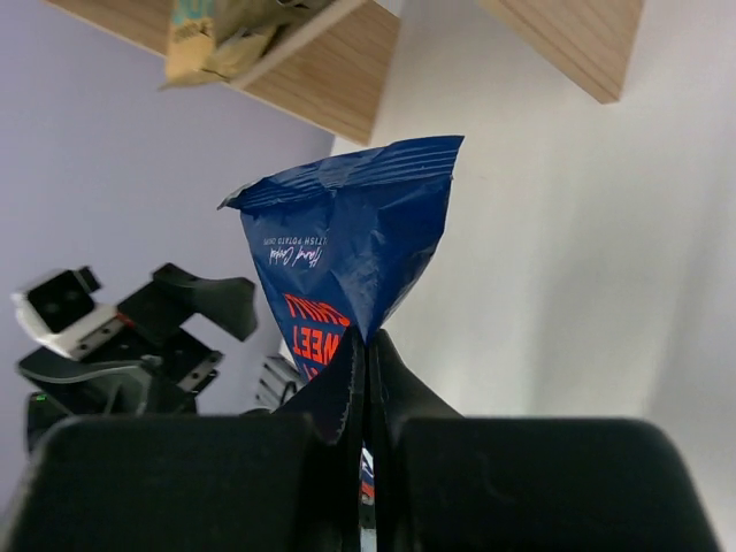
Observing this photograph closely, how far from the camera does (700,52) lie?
12.41 inches

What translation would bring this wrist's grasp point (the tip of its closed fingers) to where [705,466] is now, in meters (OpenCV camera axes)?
(0.199, 0.090, 0.114)

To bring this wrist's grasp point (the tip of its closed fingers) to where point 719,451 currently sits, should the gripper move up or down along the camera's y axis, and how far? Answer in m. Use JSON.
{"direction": "down", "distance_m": 0.080}

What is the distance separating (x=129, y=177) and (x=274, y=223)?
0.59 m

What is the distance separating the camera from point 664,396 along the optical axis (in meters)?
0.29

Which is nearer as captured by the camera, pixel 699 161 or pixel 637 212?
pixel 699 161

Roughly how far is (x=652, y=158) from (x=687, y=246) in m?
0.07

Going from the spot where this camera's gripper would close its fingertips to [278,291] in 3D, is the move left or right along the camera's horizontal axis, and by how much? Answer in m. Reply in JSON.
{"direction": "left", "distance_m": 0.035}

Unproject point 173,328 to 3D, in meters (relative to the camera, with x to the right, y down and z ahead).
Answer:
(-0.169, 0.040, 0.380)

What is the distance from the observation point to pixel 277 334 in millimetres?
829

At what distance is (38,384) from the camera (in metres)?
0.30

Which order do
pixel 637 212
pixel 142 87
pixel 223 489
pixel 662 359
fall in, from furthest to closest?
pixel 142 87 > pixel 637 212 > pixel 662 359 > pixel 223 489

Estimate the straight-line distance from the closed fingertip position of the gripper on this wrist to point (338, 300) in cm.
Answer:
1.6

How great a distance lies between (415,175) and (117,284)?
0.67 metres

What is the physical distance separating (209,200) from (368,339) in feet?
2.19

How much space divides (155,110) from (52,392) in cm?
49.7

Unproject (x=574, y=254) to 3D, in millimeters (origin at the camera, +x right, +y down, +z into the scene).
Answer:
(163, -21, 363)

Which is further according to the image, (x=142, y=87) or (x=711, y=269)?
(x=142, y=87)

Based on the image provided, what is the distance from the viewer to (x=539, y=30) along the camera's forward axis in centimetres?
30.2

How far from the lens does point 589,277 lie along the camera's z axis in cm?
34.9

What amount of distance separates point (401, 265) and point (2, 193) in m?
0.68

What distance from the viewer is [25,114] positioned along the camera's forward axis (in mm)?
580

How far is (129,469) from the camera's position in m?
0.03

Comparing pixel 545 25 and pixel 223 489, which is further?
pixel 545 25

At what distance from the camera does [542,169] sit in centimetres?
40.7

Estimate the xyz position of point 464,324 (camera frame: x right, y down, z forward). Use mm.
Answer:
(90, 43, 446)

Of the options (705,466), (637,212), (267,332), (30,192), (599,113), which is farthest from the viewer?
(267,332)
